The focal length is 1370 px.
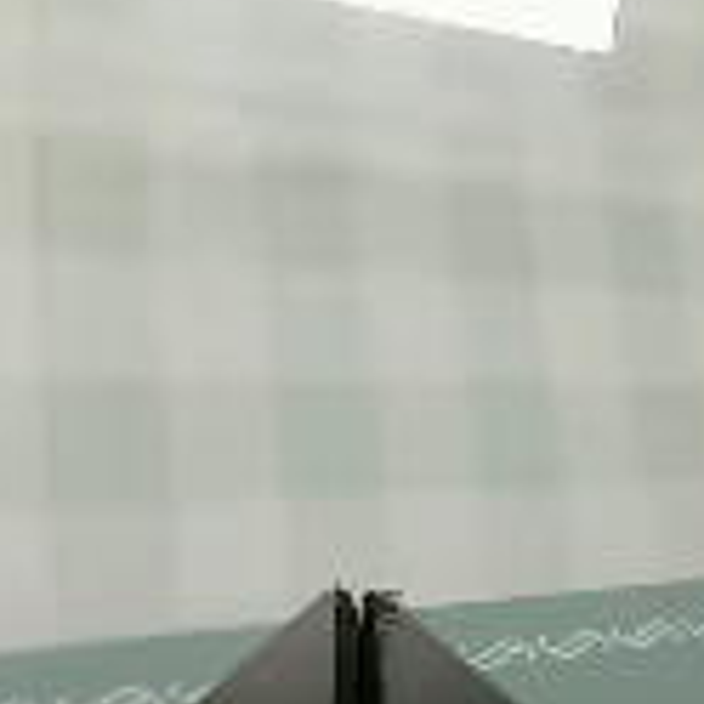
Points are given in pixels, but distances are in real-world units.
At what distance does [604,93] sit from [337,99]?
13.3 centimetres

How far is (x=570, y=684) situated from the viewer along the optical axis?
484 millimetres

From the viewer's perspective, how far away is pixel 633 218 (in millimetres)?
564

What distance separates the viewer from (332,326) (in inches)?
18.73

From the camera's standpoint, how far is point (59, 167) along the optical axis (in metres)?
0.442

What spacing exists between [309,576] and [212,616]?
37 mm

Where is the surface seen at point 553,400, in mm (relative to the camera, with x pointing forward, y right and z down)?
(516, 76, 18)

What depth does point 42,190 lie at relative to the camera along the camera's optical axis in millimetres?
437

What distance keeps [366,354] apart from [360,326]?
10 mm

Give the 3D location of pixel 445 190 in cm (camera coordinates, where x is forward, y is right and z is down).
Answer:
(51.8, 3.5, -6.1)

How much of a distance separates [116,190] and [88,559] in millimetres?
122

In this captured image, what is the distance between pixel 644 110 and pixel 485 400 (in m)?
0.165

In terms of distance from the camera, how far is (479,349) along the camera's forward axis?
0.505 meters

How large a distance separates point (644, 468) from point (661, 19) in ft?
0.686

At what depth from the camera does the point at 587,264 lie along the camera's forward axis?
0.544 metres

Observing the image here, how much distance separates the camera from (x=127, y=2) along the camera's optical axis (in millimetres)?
472

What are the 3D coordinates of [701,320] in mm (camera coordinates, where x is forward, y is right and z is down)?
(567, 145, -13)

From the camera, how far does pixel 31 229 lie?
16.97 inches
